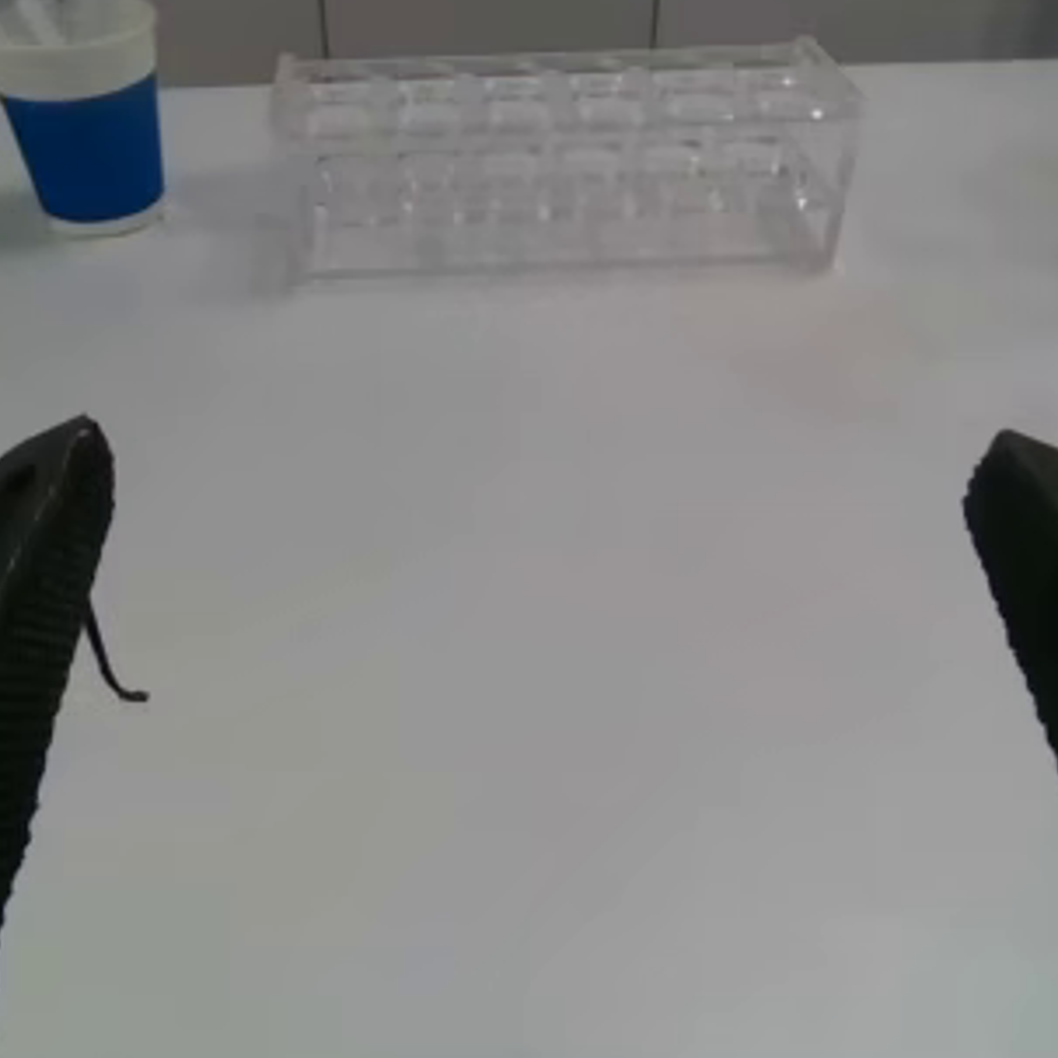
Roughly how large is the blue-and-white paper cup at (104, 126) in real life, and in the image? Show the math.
True span ≈ 8.6 cm
Endpoints: (70, 44), (145, 224)
Span in the image = √((145 − 70)² + (224 − 44)²) = 195 px
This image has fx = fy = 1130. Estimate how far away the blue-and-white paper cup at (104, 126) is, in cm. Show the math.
Distance from the camera = focal length × true span ÷ span in the image = 1130 × 8.6 ÷ 195 = 49.8 cm
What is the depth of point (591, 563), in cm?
35.1
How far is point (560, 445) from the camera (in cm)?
39.6
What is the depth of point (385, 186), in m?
0.474
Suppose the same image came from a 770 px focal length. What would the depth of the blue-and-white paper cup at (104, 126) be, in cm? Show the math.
Distance from the camera = focal length × true span ÷ span in the image = 770 × 8.6 ÷ 195 = 34.0 cm
